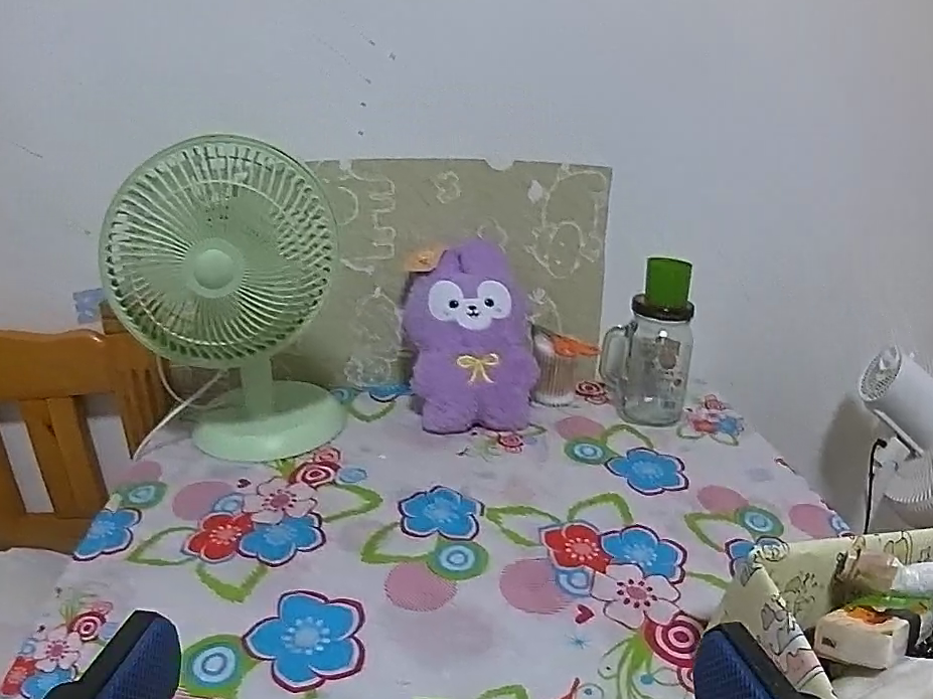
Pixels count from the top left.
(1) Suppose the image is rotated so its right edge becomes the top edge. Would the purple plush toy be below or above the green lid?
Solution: Below
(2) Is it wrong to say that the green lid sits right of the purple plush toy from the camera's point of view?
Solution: No
